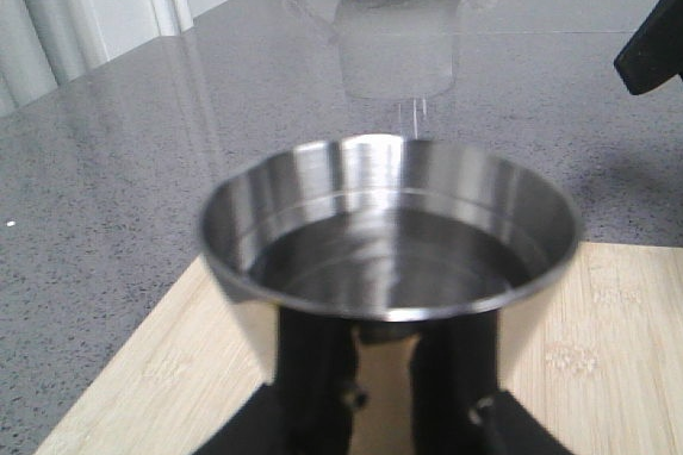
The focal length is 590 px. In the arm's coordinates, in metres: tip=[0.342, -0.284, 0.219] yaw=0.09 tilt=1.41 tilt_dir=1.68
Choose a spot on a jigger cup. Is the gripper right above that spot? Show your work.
Jigger cup: at (387, 266)
Where the gripper would land: (380, 378)
Offset right in the image: about 0.003 m
Offset up in the image: about 0.004 m
Image right, in the arm's axes = (cos(yaw), sin(yaw)) = (cos(0.09), sin(0.09)) = (0.996, 0.090)
Image up, in the arm's axes = (-sin(yaw), cos(yaw)) = (-0.090, 0.996)
Move = offset right * image right + offset up * image up = 0.003 * (0.996, 0.090) + 0.004 * (-0.090, 0.996) = (0.003, 0.004) m
Goal = tip + move = (0.342, -0.284) + (0.003, 0.004) = (0.345, -0.280) m
Distance to move = sqrt(0.003^2 + 0.004^2) = 0.005 m
Lined up (within 0.02 m)? 0.005 < 0.02, so yes
